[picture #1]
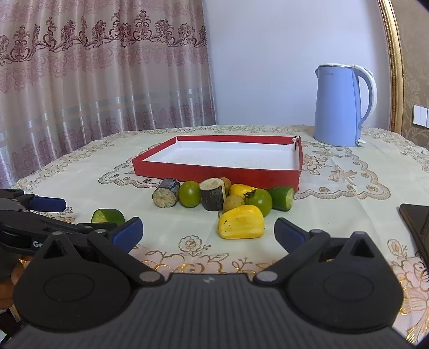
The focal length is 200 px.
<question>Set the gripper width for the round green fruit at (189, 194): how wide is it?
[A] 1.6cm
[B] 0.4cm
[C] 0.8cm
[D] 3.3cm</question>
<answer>D</answer>
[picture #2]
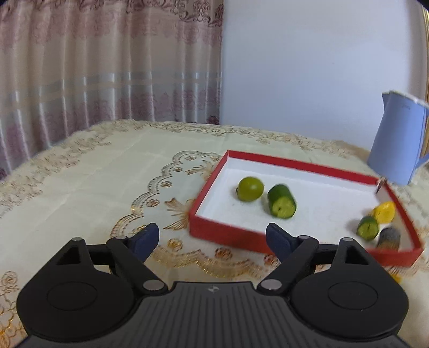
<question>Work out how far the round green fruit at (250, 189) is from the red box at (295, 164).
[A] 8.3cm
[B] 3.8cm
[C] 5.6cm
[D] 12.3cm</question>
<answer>D</answer>
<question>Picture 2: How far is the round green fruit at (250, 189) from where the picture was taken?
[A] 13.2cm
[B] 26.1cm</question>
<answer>B</answer>
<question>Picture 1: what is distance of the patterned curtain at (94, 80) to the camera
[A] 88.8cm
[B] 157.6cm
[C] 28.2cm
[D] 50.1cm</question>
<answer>A</answer>
